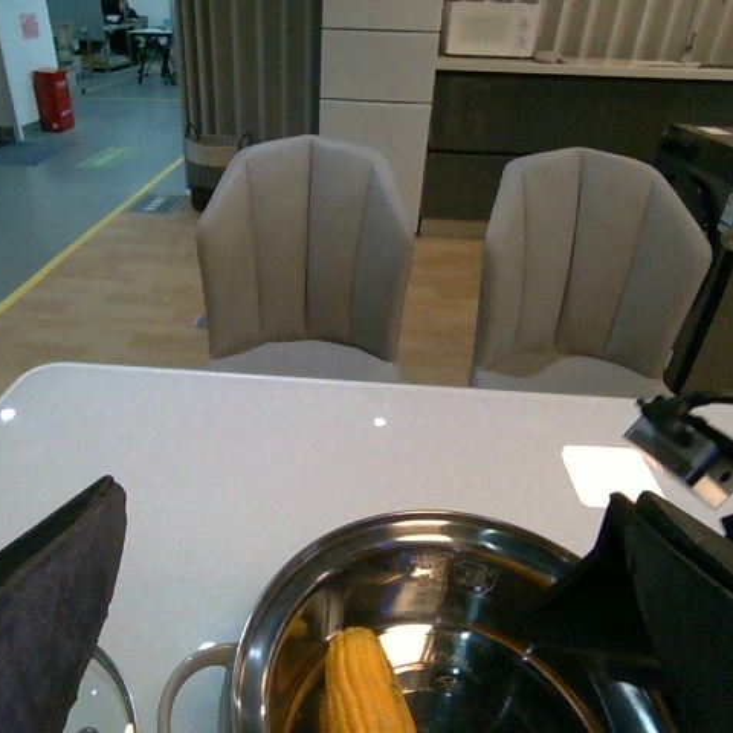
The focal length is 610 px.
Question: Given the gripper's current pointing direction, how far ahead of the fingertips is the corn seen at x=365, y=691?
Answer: 134 mm

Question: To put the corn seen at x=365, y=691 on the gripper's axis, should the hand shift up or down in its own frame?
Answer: down

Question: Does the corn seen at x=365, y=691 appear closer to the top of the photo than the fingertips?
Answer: no

